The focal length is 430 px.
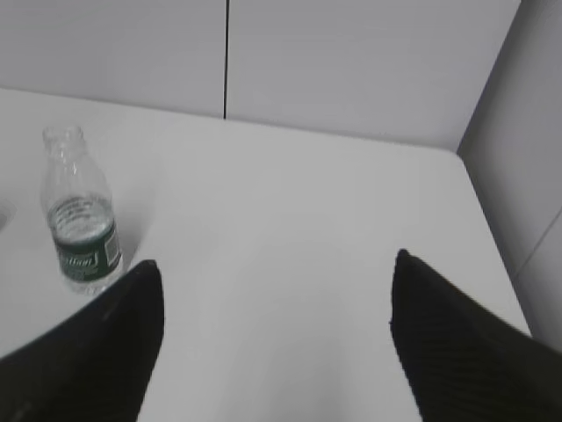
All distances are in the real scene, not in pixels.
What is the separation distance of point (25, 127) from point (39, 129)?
0.070 ft

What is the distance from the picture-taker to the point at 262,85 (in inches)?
27.80

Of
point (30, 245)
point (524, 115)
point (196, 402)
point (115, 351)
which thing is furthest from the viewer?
point (524, 115)

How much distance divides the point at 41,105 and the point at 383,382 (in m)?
0.662

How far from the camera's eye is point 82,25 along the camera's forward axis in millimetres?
665

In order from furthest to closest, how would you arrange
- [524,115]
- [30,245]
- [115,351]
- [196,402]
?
[524,115], [30,245], [196,402], [115,351]

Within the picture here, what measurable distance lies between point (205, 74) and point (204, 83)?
0.63 inches

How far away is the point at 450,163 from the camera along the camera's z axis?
72.0 cm

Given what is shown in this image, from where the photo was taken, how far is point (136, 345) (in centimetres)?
9.9

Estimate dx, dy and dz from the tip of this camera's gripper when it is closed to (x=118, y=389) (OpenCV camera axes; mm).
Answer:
(-33, 15, -31)

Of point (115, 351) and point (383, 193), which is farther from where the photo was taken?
point (383, 193)

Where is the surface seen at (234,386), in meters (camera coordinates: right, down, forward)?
(-0.045, 0.177, 0.402)

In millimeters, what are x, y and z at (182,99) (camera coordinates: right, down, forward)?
(-171, -161, 732)

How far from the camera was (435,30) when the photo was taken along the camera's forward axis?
629 mm

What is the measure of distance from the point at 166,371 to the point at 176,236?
0.171 metres

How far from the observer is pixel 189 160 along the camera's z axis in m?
0.648

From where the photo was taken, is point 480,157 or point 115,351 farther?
point 480,157

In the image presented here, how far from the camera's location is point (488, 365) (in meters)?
0.071

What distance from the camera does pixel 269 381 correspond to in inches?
16.10

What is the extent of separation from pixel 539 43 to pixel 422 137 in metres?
0.213

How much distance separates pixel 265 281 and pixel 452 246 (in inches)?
10.19

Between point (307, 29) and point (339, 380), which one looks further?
point (307, 29)

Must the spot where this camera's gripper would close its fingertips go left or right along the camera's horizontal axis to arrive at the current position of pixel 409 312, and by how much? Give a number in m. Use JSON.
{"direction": "right", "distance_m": 0.032}

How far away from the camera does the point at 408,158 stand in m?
0.720

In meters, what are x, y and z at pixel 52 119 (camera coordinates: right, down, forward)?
(-0.365, -0.120, 0.688)

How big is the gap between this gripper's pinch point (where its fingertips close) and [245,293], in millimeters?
372

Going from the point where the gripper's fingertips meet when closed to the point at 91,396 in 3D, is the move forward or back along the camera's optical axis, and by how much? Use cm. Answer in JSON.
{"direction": "back", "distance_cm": 4.3}
